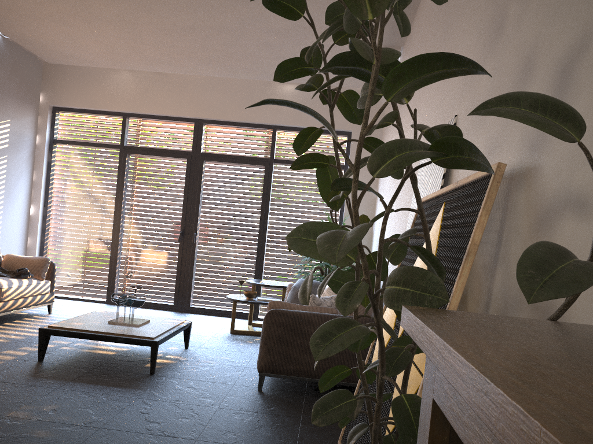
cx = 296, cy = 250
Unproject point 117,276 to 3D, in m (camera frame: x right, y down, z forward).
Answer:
(-2.74, 0.40, 7.83)

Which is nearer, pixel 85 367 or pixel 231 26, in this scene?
pixel 85 367

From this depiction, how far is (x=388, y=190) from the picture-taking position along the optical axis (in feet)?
19.2

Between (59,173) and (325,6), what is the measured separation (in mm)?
5148

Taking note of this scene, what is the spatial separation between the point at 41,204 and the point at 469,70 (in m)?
8.04

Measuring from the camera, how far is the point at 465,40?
2.71 metres

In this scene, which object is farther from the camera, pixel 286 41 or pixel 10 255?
pixel 10 255

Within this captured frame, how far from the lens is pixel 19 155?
7.34 meters

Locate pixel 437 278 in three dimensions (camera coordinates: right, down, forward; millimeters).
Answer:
(273, 56, 994)

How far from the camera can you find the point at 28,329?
5.57m

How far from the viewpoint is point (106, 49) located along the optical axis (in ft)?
21.3

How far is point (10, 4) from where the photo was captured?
5377 mm

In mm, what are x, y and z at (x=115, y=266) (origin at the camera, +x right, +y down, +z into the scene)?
(-2742, 252, 7769)

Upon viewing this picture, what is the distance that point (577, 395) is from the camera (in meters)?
0.42

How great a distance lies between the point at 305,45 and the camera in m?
5.69

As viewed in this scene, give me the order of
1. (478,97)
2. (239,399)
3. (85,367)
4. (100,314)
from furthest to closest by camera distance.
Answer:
(100,314) > (85,367) > (239,399) > (478,97)

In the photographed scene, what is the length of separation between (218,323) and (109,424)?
387cm

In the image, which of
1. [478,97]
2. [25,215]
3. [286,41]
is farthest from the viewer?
[25,215]

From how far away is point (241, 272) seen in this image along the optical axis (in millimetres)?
7726

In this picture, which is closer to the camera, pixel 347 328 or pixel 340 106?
pixel 347 328

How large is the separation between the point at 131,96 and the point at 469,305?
680 cm

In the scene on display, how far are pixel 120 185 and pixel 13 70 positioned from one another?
6.74 feet

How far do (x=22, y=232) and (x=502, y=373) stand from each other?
8313mm
